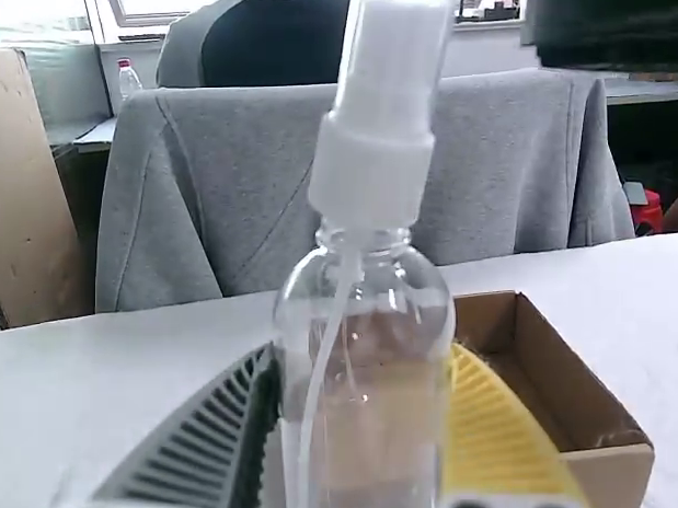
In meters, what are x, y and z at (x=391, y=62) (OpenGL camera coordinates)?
(0.009, 0.033, -0.086)

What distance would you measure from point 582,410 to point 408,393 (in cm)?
22.5

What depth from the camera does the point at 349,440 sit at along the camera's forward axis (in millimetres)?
110

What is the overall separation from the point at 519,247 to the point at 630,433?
1.132ft

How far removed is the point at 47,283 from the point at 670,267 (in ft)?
3.69

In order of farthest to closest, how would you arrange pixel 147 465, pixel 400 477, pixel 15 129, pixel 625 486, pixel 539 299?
pixel 15 129 → pixel 539 299 → pixel 625 486 → pixel 400 477 → pixel 147 465

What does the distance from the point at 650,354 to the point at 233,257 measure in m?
0.37

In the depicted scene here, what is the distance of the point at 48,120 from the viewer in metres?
1.31

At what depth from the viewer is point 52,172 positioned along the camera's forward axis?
117.4 centimetres

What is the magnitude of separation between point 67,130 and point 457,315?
4.655 feet

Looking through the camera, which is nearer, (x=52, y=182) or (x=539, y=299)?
(x=539, y=299)

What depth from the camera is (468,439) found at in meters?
0.09

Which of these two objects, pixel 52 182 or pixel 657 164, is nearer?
pixel 52 182

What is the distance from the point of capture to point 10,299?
3.076ft

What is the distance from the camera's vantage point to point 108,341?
455 mm

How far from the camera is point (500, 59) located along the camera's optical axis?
2.04 meters

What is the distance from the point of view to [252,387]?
0.11 metres

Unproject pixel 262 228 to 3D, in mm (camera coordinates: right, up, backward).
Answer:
(-75, 25, -479)

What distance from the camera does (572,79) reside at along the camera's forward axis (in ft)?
1.65

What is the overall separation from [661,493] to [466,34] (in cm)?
202.2

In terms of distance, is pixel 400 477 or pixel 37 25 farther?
pixel 37 25

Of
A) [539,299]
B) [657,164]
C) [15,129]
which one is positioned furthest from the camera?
[657,164]

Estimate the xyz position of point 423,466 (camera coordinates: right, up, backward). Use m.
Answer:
(0.019, -0.048, -0.111)
